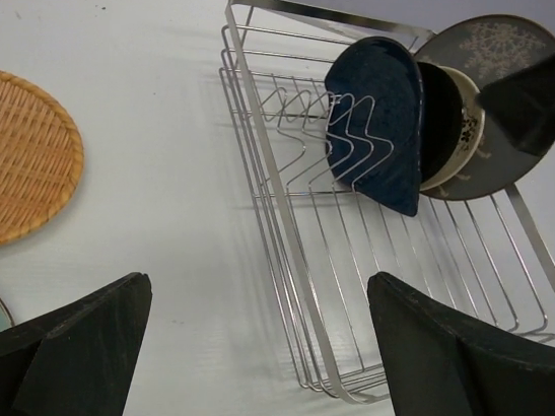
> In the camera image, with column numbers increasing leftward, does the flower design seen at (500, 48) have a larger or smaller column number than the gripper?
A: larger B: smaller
B
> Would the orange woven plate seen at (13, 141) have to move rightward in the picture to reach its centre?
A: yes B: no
A
